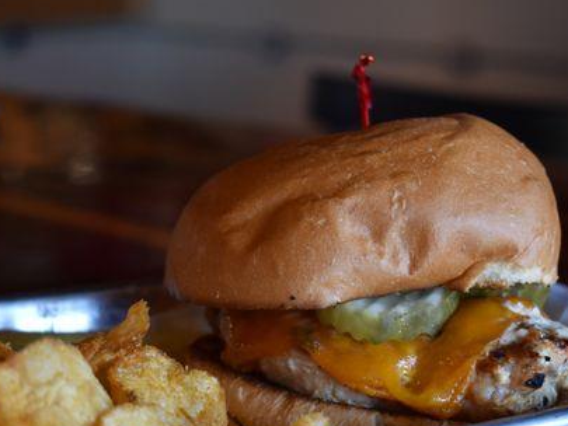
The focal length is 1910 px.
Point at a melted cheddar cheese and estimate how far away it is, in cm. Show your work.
Pixel: (383, 362)
Edges: (229, 345), (478, 356)
Size in the image = √((478 − 229)² + (356 − 345)²) = 249 px
True size ≈ 7.0 cm
Distance from the camera = focal length × true size ÷ size in the image = 1910 × 7.0 ÷ 249 = 53.7 cm
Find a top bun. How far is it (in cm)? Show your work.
Pixel: (368, 219)
Edges: (168, 247), (553, 194)
Size in the image = √((553 − 168)² + (247 − 194)²) = 389 px
True size ≈ 11.0 cm
Distance from the camera = focal length × true size ÷ size in the image = 1910 × 11.0 ÷ 389 = 54.0 cm
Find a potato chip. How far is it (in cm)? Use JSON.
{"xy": [30, 416], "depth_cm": 46.3}
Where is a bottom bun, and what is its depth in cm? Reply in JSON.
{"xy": [285, 408], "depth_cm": 54.3}
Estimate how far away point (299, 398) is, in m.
0.547
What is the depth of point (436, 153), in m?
0.547
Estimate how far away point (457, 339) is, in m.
0.539
